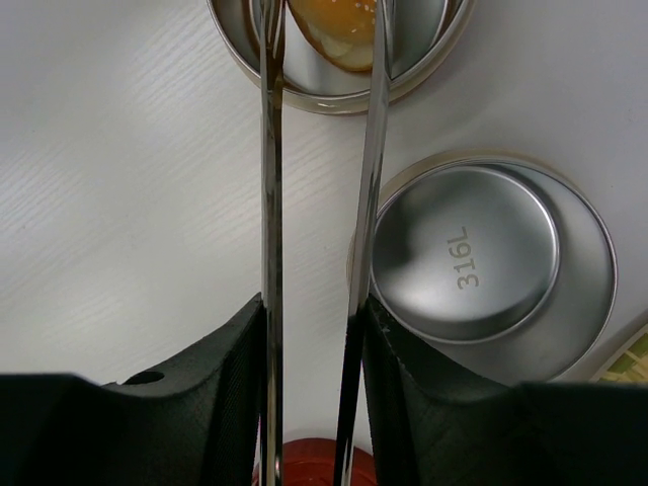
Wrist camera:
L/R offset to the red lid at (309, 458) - 0.006 m to the left
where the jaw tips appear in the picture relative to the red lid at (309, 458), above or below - above
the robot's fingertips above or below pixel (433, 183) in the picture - below
